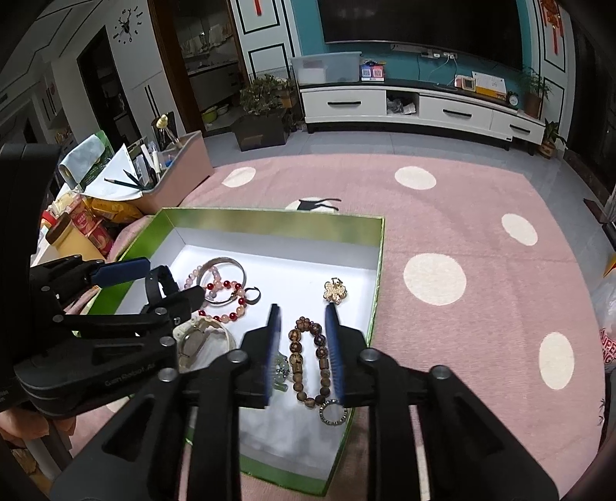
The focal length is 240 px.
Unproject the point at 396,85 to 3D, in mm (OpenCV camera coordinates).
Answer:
(626, -1118, 1240)

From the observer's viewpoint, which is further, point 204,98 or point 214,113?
point 214,113

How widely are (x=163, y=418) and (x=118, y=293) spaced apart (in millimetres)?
251

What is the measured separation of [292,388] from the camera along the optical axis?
0.176 metres

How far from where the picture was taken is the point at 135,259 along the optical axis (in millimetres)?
163

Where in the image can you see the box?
[375, 268]

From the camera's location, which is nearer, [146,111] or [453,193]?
[453,193]

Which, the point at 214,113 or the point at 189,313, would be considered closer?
the point at 189,313

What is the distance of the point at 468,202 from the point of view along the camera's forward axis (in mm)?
295

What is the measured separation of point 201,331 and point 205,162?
1.261 feet

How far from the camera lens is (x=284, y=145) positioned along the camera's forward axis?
1.617m

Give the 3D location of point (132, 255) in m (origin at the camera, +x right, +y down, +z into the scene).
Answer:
(-0.211, 0.006, 0.235)

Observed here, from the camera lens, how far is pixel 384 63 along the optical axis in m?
1.280

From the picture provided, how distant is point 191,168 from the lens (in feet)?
1.388

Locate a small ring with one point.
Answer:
[332,412]

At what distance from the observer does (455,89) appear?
3.846 feet

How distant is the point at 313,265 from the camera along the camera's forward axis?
0.261 metres

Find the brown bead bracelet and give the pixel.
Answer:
(308, 358)

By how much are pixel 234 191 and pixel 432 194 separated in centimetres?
33.4

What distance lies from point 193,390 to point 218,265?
236mm
